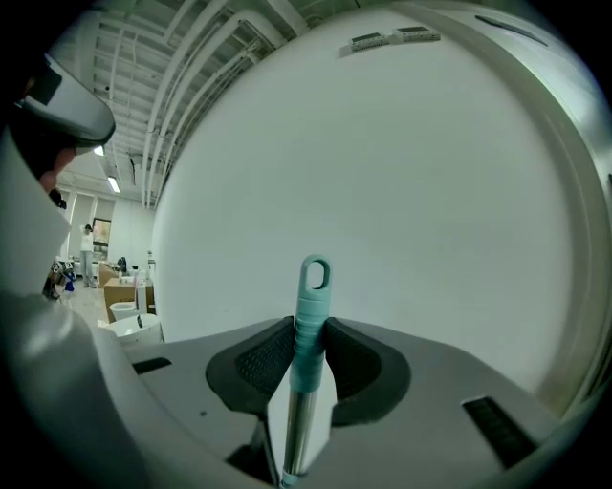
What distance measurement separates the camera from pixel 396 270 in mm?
111

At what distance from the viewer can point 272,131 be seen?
0.23 meters

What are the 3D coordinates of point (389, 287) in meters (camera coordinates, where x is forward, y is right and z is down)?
(0.112, 0.070, 0.037)

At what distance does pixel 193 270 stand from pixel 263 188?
0.34 m

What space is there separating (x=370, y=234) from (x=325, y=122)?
16.9 centimetres

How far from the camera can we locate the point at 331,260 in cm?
14.3

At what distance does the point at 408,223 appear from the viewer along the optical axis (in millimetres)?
109

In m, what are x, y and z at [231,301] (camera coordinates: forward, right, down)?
(0.229, -0.135, 0.100)

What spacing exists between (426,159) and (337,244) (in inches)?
4.80

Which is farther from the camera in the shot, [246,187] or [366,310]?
[246,187]

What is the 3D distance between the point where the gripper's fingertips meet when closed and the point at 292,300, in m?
0.06

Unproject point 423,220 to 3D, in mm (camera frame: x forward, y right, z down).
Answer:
(103, 97, -21)

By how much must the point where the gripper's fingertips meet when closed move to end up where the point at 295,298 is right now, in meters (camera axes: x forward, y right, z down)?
(0.054, -0.008, 0.009)

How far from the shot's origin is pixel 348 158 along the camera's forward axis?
0.14 metres

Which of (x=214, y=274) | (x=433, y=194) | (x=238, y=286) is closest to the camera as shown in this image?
(x=433, y=194)

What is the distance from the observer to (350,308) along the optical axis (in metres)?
0.13

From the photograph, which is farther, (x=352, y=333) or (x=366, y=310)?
(x=366, y=310)

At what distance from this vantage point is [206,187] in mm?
378

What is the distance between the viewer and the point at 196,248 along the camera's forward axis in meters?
0.35

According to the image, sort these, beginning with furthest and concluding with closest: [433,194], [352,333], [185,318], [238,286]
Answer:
[185,318] → [238,286] → [433,194] → [352,333]

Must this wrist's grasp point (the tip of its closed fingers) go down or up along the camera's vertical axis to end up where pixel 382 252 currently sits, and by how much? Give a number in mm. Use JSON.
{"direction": "up", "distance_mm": 46}

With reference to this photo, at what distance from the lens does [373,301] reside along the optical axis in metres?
0.12

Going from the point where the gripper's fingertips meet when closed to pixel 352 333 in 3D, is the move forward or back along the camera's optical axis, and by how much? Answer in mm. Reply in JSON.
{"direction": "back", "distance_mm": 32}

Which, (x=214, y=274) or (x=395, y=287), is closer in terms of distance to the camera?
(x=395, y=287)

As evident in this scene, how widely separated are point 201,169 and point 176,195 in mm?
478

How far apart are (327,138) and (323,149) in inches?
0.75

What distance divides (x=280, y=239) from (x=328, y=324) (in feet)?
0.39
